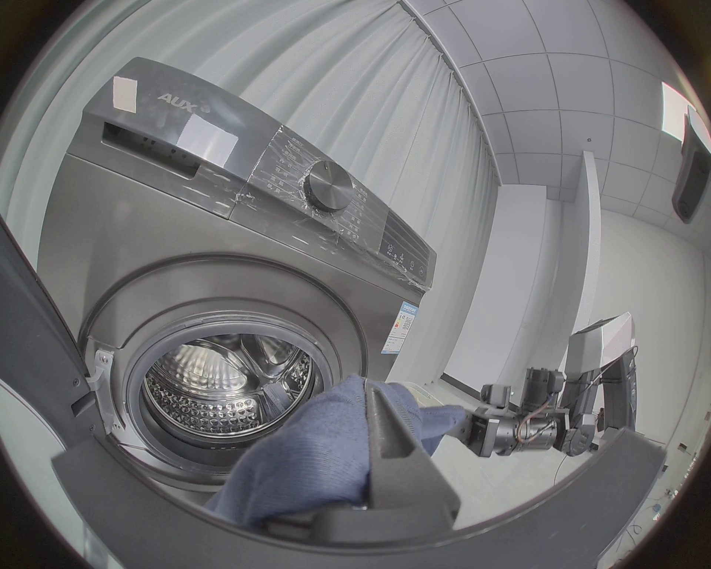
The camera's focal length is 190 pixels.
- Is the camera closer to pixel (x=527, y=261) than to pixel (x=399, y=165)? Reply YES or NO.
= NO.
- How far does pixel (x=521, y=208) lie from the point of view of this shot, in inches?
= 80.1
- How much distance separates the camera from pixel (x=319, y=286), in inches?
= 9.7
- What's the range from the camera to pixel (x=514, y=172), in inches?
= 78.2
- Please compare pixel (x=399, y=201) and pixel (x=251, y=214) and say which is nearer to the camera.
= pixel (x=251, y=214)
